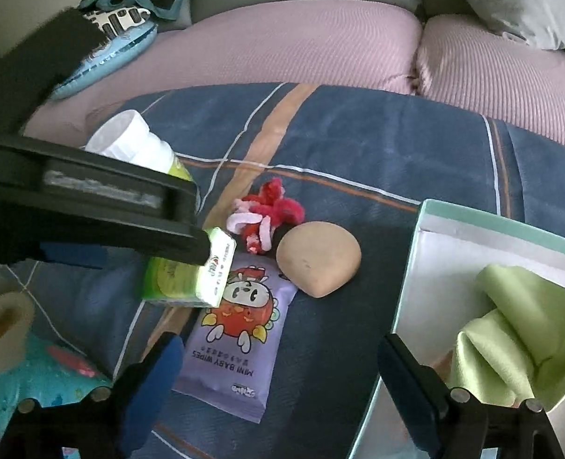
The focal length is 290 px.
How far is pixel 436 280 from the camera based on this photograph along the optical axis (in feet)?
0.501

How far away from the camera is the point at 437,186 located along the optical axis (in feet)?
0.619

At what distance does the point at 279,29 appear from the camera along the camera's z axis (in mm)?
460

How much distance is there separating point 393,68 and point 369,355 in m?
0.379

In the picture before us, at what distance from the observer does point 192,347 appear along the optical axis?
0.501 ft

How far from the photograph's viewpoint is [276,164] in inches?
9.10

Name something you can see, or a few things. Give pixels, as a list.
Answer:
- green cloth (539, 338)
- tray (415, 254)

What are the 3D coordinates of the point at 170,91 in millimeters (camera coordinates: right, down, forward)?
(-171, -218, 389)

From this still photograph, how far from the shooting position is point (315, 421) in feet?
0.418

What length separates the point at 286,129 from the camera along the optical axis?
254 mm

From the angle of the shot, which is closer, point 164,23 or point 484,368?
point 484,368

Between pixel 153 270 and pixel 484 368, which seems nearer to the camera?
pixel 484 368

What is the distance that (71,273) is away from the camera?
225mm

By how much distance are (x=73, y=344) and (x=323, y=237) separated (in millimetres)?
221

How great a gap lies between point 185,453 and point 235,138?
26.1 centimetres

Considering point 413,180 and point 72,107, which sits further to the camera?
point 72,107

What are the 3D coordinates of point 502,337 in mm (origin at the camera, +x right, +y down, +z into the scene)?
(103, 47, 98)

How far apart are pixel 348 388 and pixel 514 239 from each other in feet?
0.448
